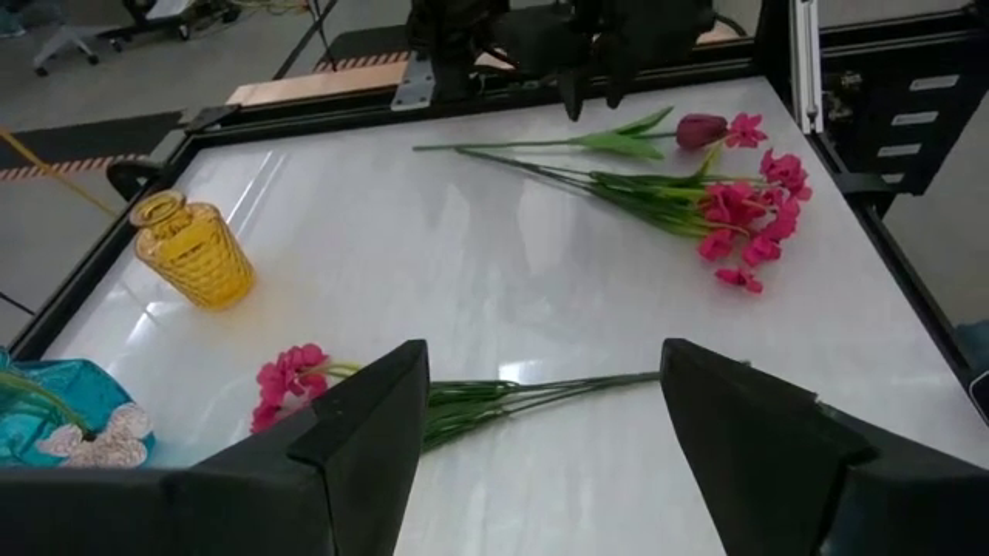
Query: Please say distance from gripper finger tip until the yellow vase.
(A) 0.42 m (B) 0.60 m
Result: A
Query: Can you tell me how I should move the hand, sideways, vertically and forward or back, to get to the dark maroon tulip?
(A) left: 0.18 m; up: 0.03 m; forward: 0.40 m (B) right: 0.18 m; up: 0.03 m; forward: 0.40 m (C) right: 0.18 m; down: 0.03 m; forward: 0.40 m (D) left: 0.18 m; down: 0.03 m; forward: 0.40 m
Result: B
